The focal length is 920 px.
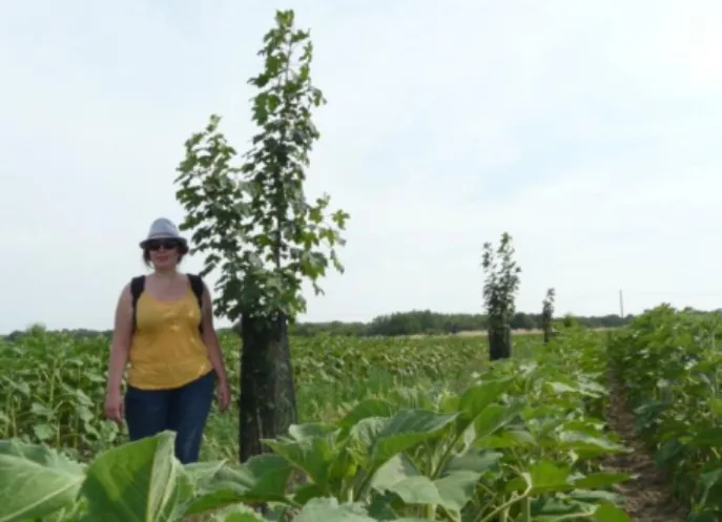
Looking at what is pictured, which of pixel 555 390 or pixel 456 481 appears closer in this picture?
pixel 456 481

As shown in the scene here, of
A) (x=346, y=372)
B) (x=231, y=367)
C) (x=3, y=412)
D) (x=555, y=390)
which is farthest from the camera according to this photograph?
(x=346, y=372)

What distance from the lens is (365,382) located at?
12.3 m

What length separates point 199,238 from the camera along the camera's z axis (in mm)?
7457

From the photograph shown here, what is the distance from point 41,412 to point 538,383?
6.11 meters

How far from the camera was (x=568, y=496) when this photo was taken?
9.76ft

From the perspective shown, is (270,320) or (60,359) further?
(60,359)

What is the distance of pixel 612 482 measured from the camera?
282cm

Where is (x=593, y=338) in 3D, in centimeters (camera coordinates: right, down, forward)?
(452, 152, 1791)

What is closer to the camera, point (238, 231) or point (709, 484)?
point (709, 484)

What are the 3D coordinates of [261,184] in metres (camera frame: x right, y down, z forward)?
(-0.82, -0.63, 7.58)

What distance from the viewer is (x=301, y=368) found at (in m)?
15.6

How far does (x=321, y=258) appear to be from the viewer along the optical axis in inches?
292

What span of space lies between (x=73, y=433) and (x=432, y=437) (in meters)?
8.03

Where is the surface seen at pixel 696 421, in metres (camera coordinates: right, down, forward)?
(2.34, 1.12, 6.41)

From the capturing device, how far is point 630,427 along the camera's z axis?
11.2m

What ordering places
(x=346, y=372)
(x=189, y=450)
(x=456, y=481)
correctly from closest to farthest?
(x=456, y=481) → (x=189, y=450) → (x=346, y=372)

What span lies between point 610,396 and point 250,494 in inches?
507

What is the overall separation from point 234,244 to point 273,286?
0.52 m

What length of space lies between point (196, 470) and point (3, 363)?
8.50 meters

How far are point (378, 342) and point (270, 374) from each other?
15.9 meters

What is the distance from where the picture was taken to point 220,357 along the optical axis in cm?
532

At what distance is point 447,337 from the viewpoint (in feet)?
137
